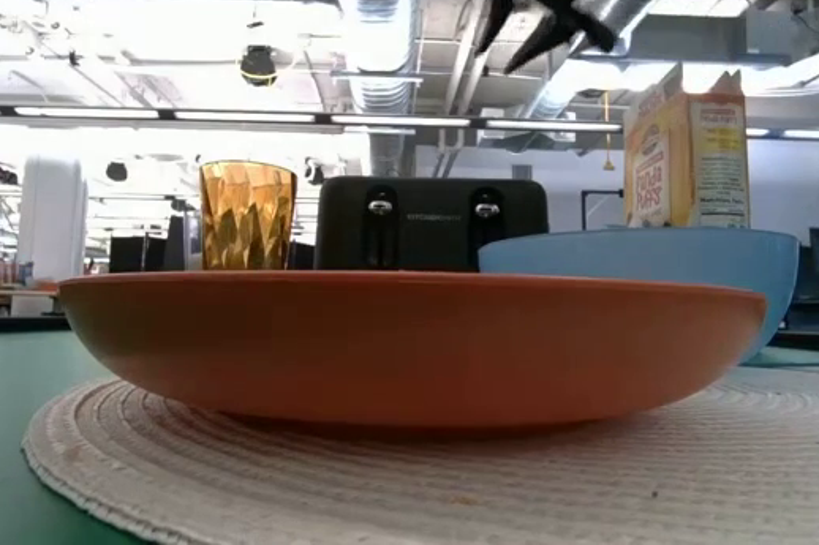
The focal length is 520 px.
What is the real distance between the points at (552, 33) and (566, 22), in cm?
2.5
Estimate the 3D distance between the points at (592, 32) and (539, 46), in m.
0.05
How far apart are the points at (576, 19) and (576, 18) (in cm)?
0.2
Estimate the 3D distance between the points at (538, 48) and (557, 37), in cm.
2.2
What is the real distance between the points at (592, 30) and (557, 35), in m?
0.03
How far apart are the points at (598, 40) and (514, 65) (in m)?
0.09
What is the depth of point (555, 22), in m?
0.54
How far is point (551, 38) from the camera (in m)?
0.53
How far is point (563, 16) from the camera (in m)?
0.53
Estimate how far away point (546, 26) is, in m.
0.55
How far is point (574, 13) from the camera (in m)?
0.54
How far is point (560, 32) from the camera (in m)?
0.53
